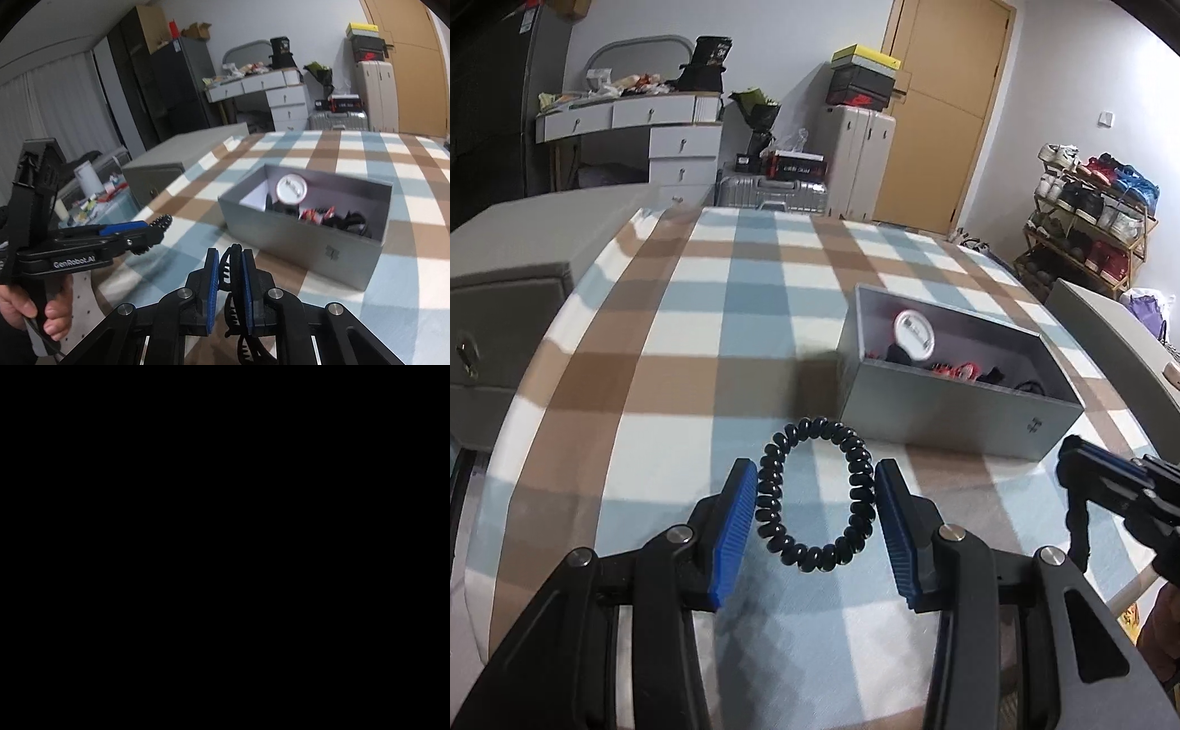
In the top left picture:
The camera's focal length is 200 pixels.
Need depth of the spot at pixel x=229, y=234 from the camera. Around 266 millimetres
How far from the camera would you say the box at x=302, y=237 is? Around 158 millimetres
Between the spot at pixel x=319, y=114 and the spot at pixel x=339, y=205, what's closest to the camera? The spot at pixel x=339, y=205
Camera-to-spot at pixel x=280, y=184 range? Around 252 millimetres
